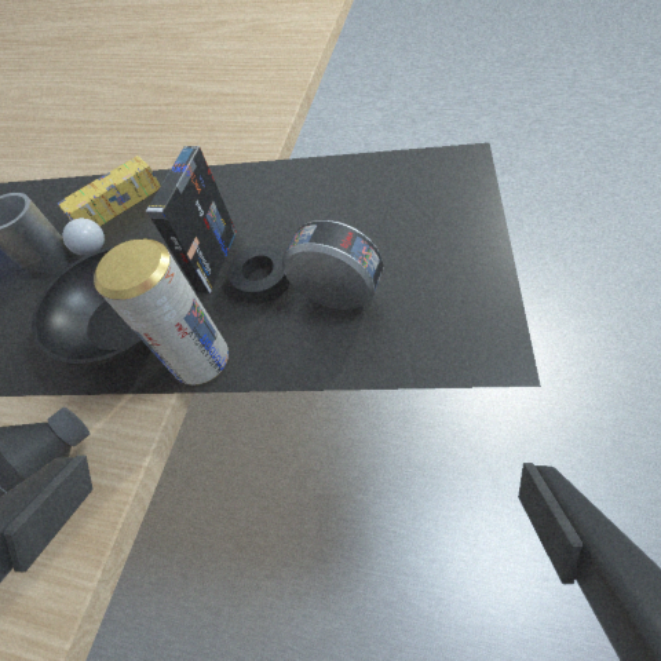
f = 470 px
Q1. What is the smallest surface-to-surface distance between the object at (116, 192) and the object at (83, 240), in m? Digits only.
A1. 0.010

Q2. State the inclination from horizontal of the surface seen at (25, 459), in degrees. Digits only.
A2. 51

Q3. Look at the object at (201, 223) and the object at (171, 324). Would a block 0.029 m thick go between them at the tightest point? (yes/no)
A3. yes

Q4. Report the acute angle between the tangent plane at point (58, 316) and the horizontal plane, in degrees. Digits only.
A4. 48

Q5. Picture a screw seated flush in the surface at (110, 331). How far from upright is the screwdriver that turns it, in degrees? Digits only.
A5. 0

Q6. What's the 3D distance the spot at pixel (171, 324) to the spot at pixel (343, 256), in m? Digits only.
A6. 0.140

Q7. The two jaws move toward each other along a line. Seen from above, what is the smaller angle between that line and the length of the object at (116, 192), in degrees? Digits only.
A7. 43

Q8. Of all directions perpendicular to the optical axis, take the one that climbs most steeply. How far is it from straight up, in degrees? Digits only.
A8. 56

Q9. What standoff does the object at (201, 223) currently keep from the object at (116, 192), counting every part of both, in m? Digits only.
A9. 0.124

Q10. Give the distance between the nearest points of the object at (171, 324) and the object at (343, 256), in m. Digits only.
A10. 0.075

